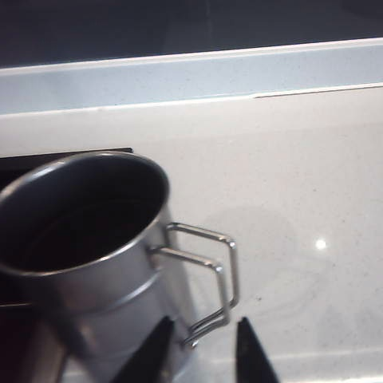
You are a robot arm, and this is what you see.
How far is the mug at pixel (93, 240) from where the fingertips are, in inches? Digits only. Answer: 4.8
